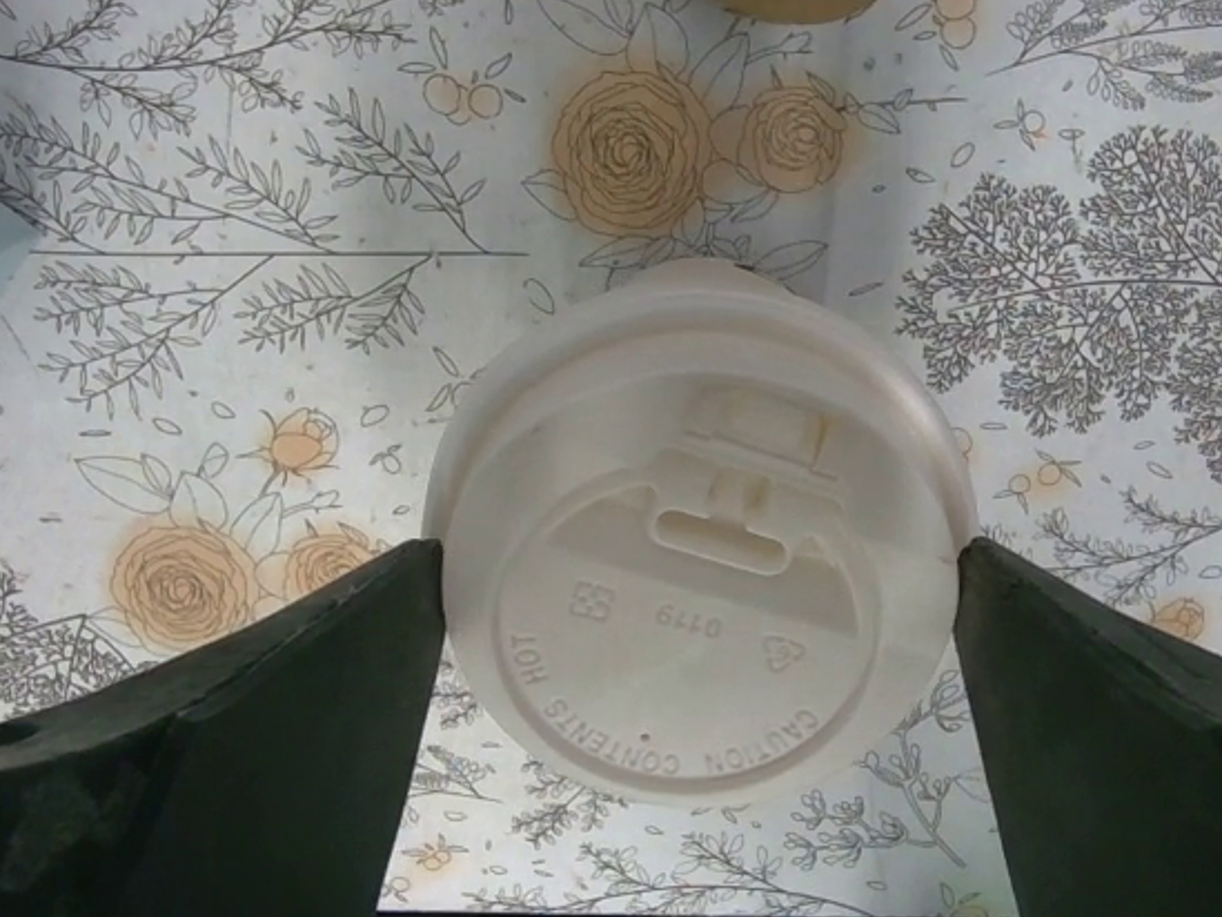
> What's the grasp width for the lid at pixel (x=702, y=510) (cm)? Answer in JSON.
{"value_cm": 8.2}
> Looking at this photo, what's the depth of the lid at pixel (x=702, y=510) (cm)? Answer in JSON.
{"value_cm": 13.8}
